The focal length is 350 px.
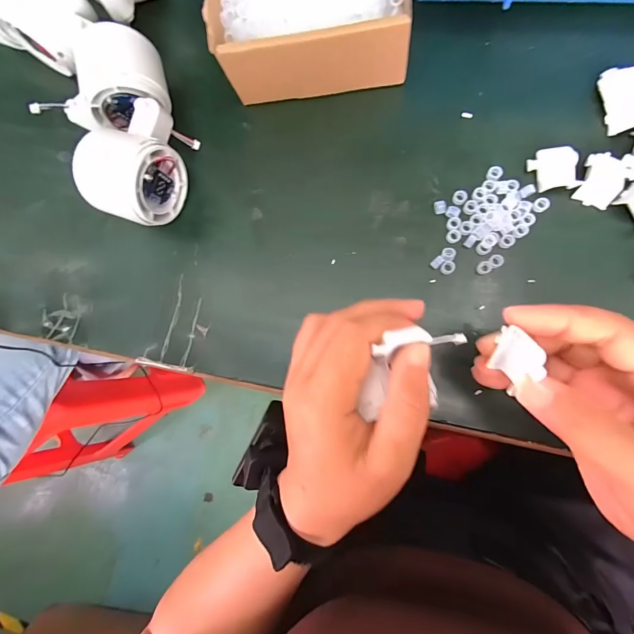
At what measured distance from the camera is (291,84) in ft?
0.87

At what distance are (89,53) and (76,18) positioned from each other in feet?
0.13

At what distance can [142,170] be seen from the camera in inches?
9.32

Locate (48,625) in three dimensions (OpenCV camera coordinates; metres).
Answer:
(-0.712, 0.820, 0.935)

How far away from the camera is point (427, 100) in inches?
10.38

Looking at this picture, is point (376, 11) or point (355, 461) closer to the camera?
point (355, 461)

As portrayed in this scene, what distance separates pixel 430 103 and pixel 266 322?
206 mm

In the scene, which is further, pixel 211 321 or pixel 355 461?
pixel 211 321

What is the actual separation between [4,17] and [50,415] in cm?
61.2

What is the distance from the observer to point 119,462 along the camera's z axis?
3.514ft

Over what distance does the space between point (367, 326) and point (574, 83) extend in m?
0.24

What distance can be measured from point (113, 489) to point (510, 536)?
112.6cm

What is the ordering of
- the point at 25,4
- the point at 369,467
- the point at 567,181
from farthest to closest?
the point at 25,4, the point at 567,181, the point at 369,467

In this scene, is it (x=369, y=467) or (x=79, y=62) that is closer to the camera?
(x=369, y=467)

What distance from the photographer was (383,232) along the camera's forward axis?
0.845ft

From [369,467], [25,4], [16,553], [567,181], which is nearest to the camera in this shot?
[369,467]

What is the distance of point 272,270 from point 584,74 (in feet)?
0.86

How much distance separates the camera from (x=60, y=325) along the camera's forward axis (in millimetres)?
295

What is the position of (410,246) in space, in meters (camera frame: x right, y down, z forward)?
(0.068, -0.051, 0.252)

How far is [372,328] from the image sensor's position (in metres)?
0.17

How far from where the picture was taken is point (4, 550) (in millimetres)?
1162

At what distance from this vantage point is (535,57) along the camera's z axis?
0.832 ft

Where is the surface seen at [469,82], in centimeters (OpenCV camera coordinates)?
(11.3, -17.4, 26.0)
